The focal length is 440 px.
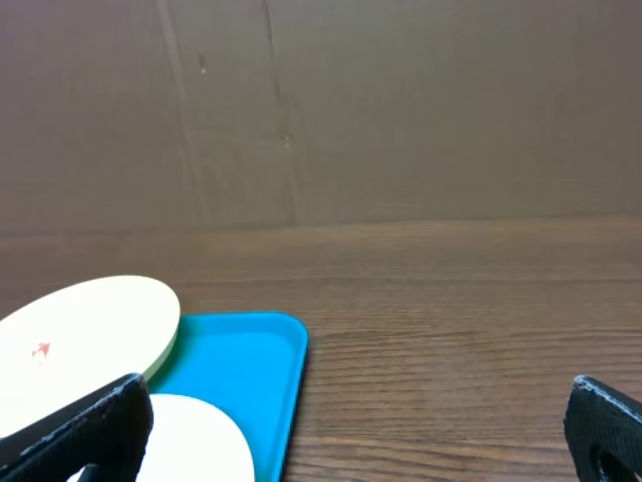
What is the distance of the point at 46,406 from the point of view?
36.2cm

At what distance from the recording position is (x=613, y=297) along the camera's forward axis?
401 mm

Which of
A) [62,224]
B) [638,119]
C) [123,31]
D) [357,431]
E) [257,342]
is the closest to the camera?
[357,431]

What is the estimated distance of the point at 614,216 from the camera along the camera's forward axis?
1.816ft

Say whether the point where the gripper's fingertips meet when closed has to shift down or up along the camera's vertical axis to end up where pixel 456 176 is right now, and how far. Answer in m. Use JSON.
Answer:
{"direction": "up", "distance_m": 0.122}

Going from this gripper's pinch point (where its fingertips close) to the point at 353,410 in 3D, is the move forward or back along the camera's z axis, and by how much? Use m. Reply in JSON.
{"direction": "forward", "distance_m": 0.228}

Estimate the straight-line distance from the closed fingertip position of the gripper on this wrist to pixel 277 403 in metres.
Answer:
0.26

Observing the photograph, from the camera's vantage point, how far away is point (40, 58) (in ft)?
2.05

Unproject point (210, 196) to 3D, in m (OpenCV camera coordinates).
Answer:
(-0.163, -0.067, 0.662)

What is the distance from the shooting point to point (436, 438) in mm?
291

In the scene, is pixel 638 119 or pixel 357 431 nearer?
pixel 357 431

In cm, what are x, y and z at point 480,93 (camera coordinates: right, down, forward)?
(20.0, -18.5, 52.6)

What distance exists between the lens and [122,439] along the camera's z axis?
0.09 metres

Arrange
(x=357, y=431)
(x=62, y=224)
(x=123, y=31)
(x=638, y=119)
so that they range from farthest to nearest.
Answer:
(x=62, y=224) → (x=123, y=31) → (x=638, y=119) → (x=357, y=431)

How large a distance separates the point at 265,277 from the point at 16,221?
49.7cm

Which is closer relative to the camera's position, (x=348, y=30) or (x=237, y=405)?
(x=237, y=405)

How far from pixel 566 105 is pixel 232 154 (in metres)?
0.45

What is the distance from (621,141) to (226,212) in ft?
1.80

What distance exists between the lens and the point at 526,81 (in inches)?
20.05

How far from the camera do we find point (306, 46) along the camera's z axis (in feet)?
1.79

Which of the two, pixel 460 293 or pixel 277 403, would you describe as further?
pixel 460 293

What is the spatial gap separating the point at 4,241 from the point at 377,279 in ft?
2.03

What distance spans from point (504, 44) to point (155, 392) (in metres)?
0.52

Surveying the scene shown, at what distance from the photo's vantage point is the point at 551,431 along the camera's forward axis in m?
0.28

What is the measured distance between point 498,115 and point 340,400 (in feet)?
1.33

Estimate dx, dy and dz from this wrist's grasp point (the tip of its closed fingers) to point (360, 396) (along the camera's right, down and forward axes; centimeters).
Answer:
(2.3, 8.6, 24.0)

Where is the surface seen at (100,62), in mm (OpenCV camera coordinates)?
(-296, -242, 608)
